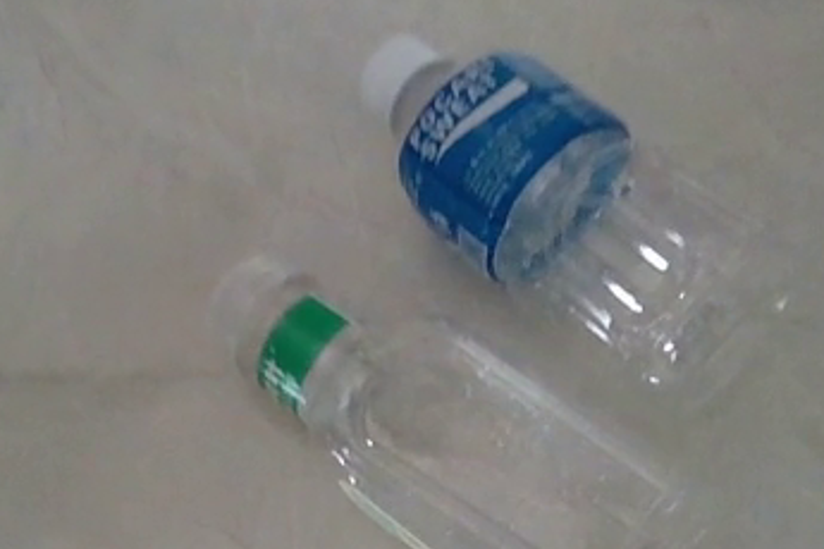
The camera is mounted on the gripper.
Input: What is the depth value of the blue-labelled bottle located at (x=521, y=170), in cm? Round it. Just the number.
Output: 28
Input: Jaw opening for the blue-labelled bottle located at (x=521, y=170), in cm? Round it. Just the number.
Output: 6
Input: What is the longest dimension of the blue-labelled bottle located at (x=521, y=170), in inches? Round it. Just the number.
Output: 6
